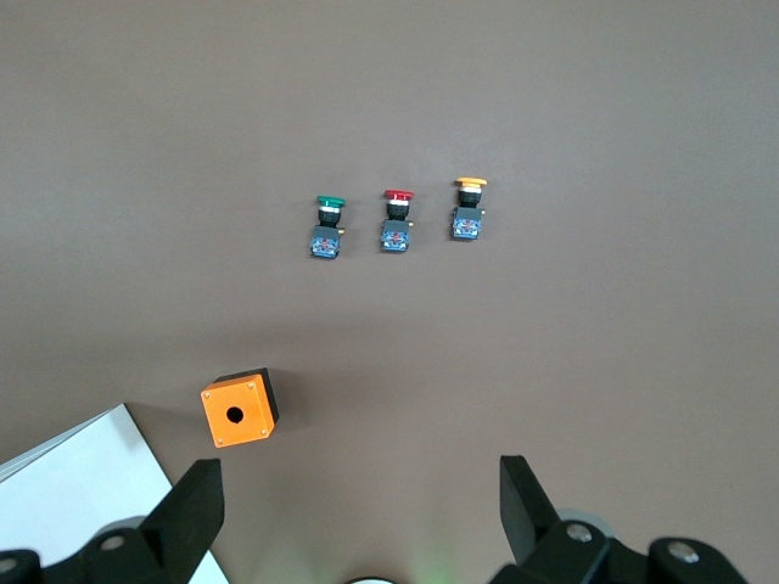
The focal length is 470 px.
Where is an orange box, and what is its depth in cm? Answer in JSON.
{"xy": [239, 402], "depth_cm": 59.9}
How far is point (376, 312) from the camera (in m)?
0.648
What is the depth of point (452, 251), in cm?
63.8
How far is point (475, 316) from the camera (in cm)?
65.0
